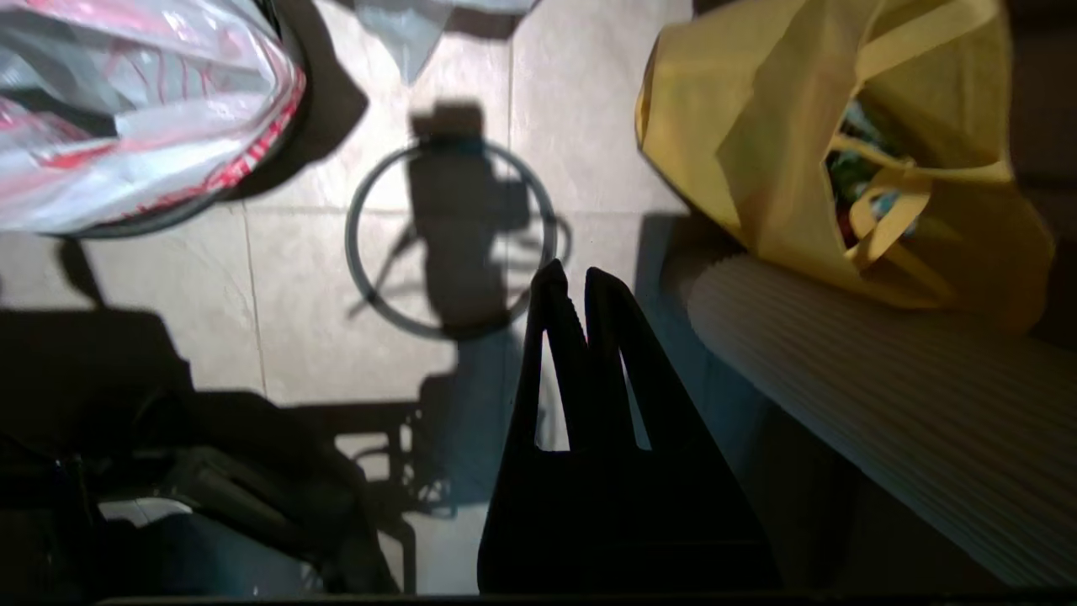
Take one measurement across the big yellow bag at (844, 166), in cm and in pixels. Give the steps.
True size ≈ 32.6 cm
Edges: (655, 166), (1009, 166)
Size in pixels = 1009 - 655 = 354 px
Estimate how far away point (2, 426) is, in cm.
64.1
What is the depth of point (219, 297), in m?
0.650
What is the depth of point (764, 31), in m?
0.422
